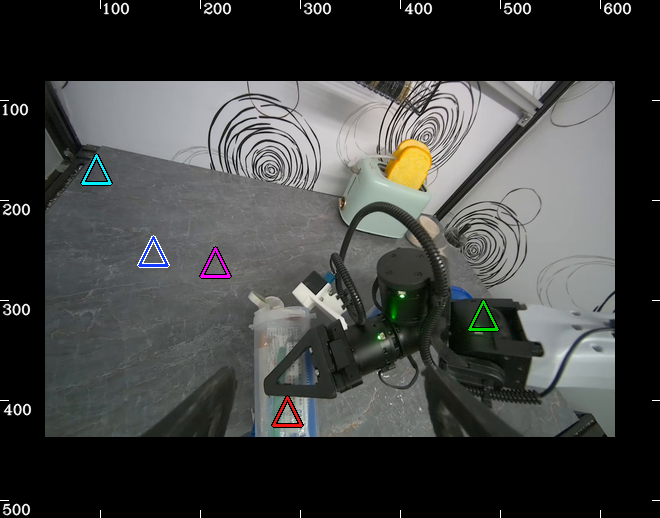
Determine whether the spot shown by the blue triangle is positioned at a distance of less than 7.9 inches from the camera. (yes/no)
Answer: No.
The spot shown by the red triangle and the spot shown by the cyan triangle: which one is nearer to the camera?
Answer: The spot shown by the red triangle.
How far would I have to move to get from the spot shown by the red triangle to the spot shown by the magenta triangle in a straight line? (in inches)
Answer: Approx. 11.5 inches.
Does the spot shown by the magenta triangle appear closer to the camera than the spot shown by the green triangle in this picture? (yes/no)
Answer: No.
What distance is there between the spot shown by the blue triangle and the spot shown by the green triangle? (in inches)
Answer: Approx. 20.0 inches.
